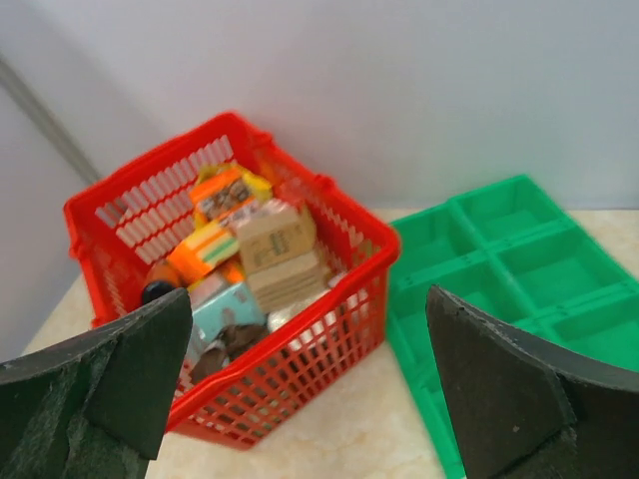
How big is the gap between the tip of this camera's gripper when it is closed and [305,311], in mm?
227

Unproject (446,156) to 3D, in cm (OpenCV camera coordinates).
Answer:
(21.9, -14.9, 67.2)

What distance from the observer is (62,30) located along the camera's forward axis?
65.7 centimetres

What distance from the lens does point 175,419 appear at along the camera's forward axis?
0.34 m

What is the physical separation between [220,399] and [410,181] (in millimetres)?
514

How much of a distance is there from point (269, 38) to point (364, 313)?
0.43m

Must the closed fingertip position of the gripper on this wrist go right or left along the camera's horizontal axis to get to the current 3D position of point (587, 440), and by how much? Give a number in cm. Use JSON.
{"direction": "right", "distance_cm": 4.7}

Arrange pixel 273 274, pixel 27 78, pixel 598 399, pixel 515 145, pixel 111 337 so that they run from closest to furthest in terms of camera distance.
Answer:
pixel 598 399
pixel 111 337
pixel 273 274
pixel 515 145
pixel 27 78

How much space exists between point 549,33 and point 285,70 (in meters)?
0.37

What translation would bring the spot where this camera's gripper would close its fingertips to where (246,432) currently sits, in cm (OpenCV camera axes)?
(-8.7, 21.5, 33.2)

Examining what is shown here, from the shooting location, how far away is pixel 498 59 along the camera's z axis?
53.4 centimetres

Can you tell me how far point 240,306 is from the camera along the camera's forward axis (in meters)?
0.54

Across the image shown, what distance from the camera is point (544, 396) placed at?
2.92 inches

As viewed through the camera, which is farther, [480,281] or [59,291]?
[59,291]

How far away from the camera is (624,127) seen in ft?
1.85

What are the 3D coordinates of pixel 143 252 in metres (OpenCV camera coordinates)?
(-0.318, 0.018, 0.704)

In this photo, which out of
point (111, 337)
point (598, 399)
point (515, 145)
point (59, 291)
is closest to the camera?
point (598, 399)

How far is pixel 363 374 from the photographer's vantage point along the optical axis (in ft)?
1.86

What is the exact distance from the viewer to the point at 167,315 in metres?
0.12

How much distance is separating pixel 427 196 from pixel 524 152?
0.600 feet

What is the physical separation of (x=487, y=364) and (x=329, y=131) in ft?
2.08

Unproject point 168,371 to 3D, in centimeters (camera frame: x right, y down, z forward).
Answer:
(-4.8, 4.1, 12.3)

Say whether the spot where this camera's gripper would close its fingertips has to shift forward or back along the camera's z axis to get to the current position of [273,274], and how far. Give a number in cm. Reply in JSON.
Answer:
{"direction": "forward", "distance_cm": 36.9}

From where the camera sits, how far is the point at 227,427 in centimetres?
43.8

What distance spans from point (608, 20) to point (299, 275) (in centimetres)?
49.4

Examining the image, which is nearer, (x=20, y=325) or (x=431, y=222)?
(x=431, y=222)
